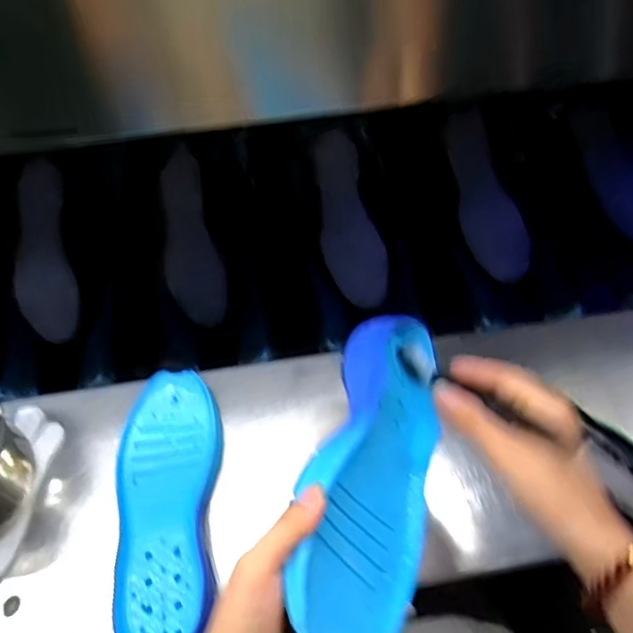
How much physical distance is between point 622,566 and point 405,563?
122 millimetres

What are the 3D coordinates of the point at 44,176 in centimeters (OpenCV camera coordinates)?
(-33.6, -17.3, 69.1)

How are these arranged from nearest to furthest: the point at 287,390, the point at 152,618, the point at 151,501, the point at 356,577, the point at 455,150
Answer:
the point at 356,577 < the point at 152,618 < the point at 151,501 < the point at 287,390 < the point at 455,150

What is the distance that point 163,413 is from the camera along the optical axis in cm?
55.2

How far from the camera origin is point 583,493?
0.299 meters

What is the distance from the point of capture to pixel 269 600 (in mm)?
272

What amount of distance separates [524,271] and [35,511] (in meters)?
0.594

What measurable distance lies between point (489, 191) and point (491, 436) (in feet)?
1.511

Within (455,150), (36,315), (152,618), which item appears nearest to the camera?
(152,618)

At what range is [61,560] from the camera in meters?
0.646

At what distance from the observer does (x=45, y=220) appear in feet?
2.267

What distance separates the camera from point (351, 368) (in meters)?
0.406

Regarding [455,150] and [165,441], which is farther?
[455,150]

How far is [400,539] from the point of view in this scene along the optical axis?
0.354m

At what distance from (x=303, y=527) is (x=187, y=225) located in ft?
1.584

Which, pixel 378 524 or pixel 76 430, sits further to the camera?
pixel 76 430

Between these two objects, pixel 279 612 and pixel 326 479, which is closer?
pixel 279 612

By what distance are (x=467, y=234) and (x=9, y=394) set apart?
0.574 metres

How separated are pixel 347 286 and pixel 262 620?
1.485 feet

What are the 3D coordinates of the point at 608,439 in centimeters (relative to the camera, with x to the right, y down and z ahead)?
(27.1, 11.5, 52.0)

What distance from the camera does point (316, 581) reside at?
0.954 ft

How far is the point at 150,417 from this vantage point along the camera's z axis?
550mm

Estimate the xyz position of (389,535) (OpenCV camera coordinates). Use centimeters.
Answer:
(4.6, 13.7, 35.1)
